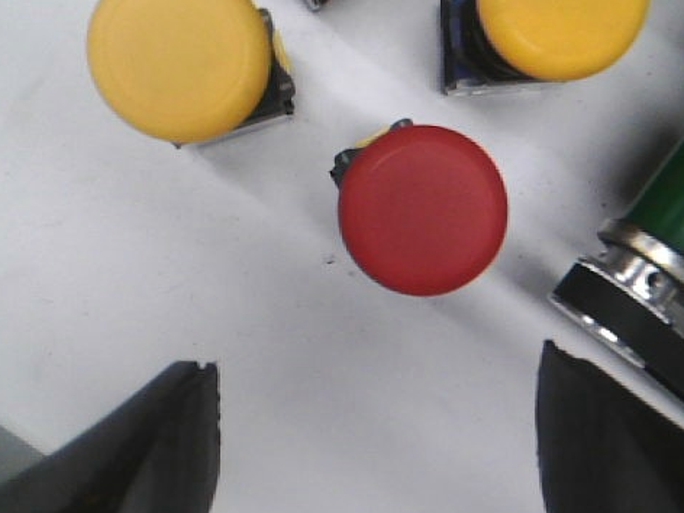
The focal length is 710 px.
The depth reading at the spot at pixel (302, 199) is 9 in.
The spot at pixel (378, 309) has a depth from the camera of 9 in.
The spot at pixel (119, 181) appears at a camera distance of 9 in.
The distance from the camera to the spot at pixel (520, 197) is 9 in.
